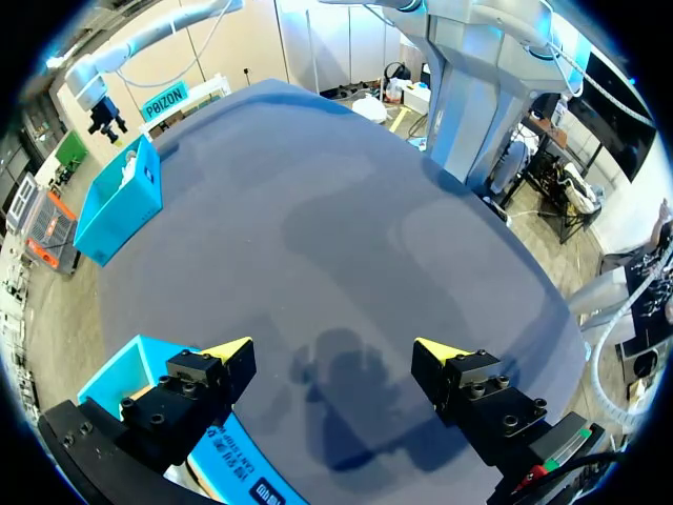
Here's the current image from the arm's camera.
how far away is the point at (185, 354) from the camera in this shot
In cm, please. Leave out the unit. 7.2
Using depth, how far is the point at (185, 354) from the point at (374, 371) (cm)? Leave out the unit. 27.7
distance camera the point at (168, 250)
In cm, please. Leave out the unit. 40.1
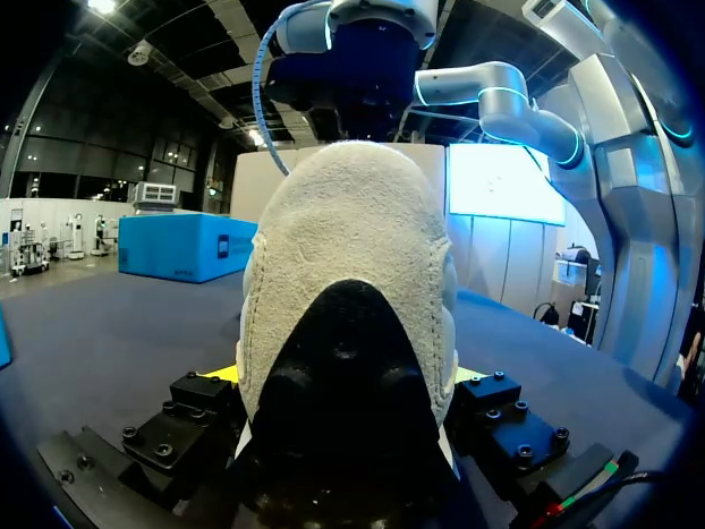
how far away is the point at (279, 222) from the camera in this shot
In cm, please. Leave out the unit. 7.7
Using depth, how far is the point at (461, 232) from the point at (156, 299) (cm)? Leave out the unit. 223.0
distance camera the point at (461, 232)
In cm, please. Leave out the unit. 204.5
